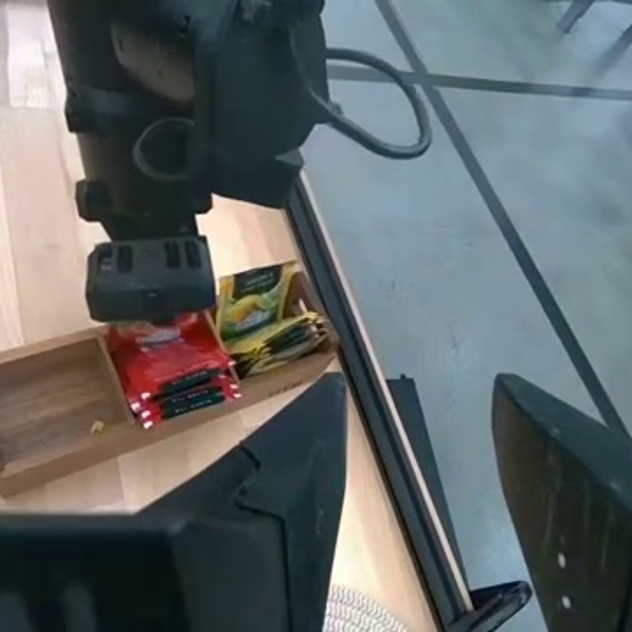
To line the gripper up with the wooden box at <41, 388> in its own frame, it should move 23.2 cm left and 13.3 cm down.
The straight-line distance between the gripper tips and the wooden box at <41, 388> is 36.9 cm.
